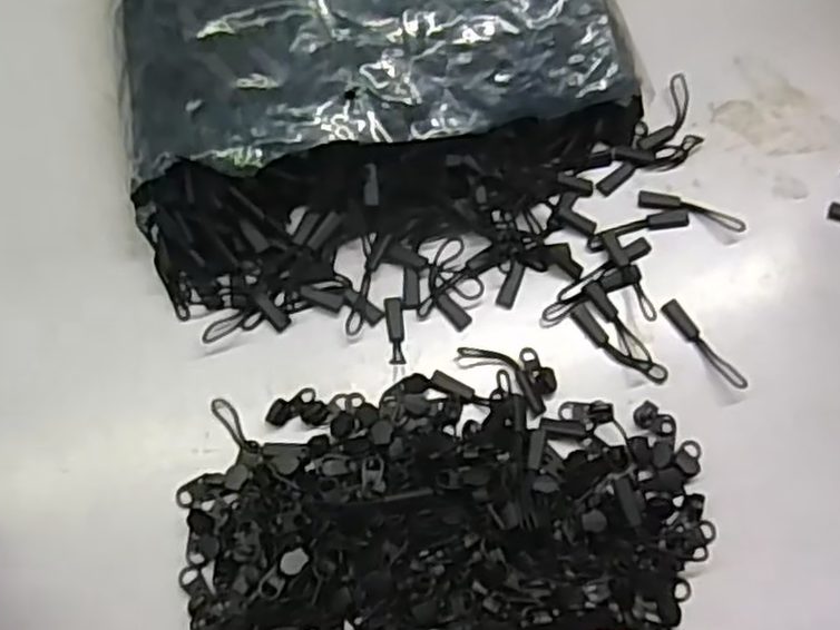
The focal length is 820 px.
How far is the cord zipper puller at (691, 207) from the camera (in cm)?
46.1
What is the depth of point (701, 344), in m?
0.428
